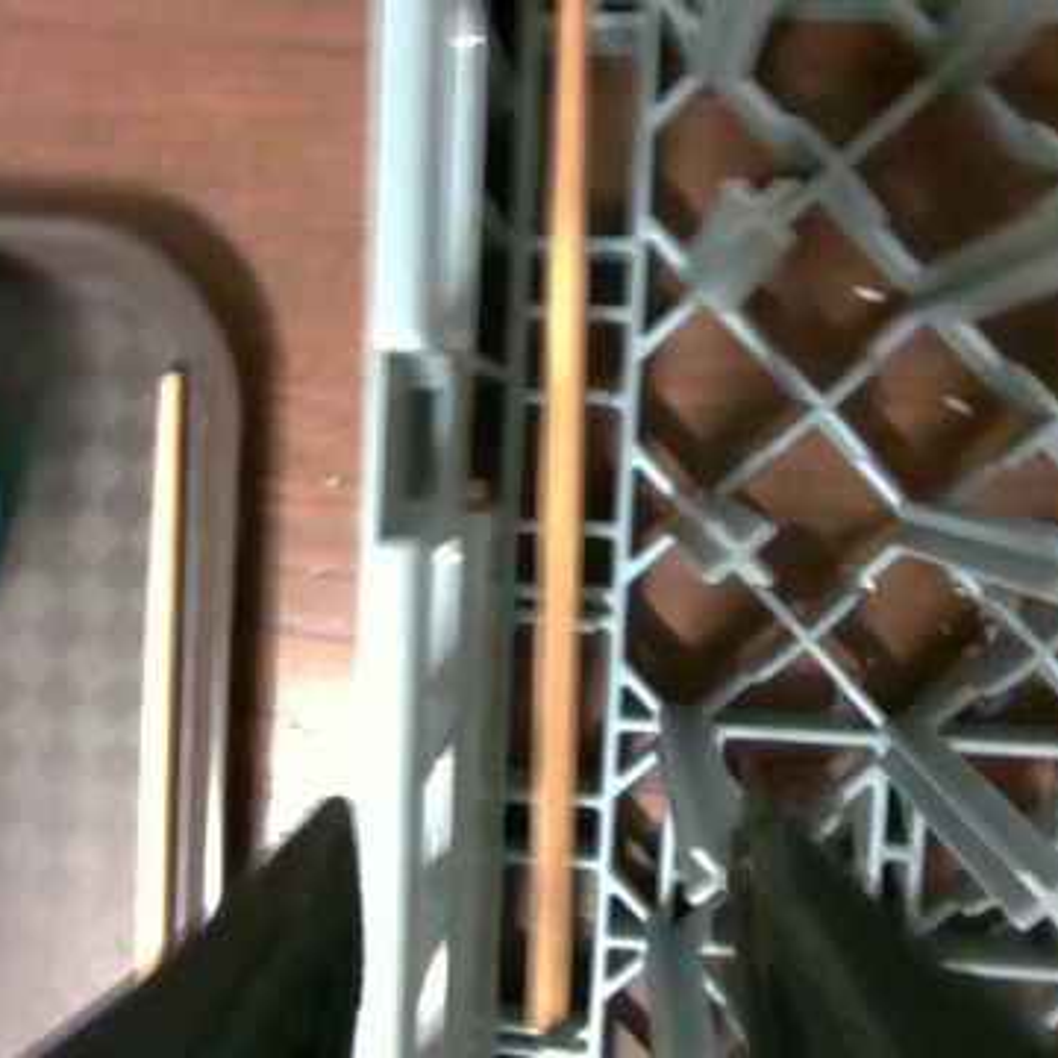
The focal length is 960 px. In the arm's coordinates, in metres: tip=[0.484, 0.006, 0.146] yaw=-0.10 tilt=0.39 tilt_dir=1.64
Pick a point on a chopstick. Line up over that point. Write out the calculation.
Chopstick: at (553, 442)
Going straight down, the gripper lands at: (569, 650)
Offset right in the image ~ -0.004 m
Offset up in the image ~ 0.048 m
Image right, in the arm's axes = (cos(yaw), sin(yaw)) = (cos(-0.10), sin(-0.10)) = (0.995, -0.100)
Image up, in the arm's axes = (-sin(yaw), cos(yaw)) = (0.100, 0.995)
Move = offset right * image right + offset up * image up = -0.004 * (0.995, -0.100) + 0.048 * (0.100, 0.995) = (0.001, 0.048) m
Target = tip + move = (0.484, 0.006) + (0.001, 0.048) = (0.485, 0.054) m
Distance to move = sqrt(0.001**2 + 0.048**2) = 0.048 m
Lined up to begin with (within 0.02 m)? 0.048 >= 0.02, so no
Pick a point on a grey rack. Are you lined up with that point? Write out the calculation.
Grey rack: at (436, 677)
Going straight down, the gripper lands at: (569, 650)
Offset right in the image ~ -0.022 m
Offset up in the image ~ 0.005 m, after correcting for the viewing angle (in raw pixels, the point is below the landing spot)
Image right, in the arm's axes = (cos(yaw), sin(yaw)) = (cos(-0.10), sin(-0.10)) = (0.995, -0.100)
Image up, in the arm's axes = (-sin(yaw), cos(yaw)) = (0.100, 0.995)
Move = offset right * image right + offset up * image up = -0.022 * (0.995, -0.100) + 0.005 * (0.100, 0.995) = (-0.021, 0.007) m
Target = tip + move = (0.484, 0.006) + (-0.021, 0.007) = (0.463, 0.013) m
Distance to move = sqrt((-0.021)**2 + 0.007**2) = 0.022 m
Lined up (within 0.02 m)? 0.022 >= 0.02, so no
